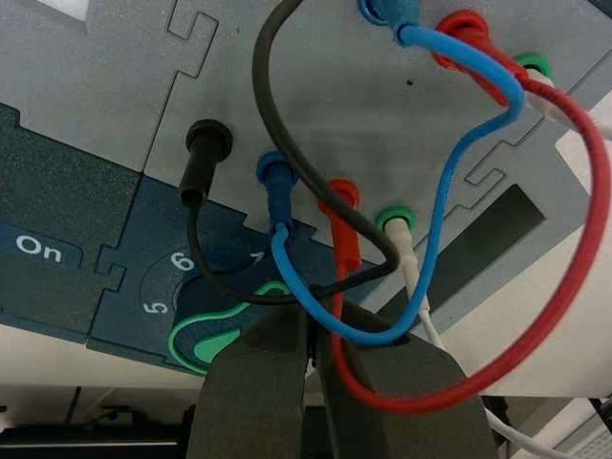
the depth at the plug at column 207, row 154?
(a) 17.4 cm (b) 10.9 cm
b
the depth at the spot at column 219, row 178?
(a) 6.1 cm (b) 13.0 cm (c) 27.6 cm (d) 2.9 cm
b
the depth at the spot at column 426, row 94?
(a) 2.6 cm (b) 4.2 cm (c) 11.5 cm (d) 7.0 cm
c
the depth at the spot at column 499, row 174?
(a) 13.4 cm (b) 27.2 cm
a
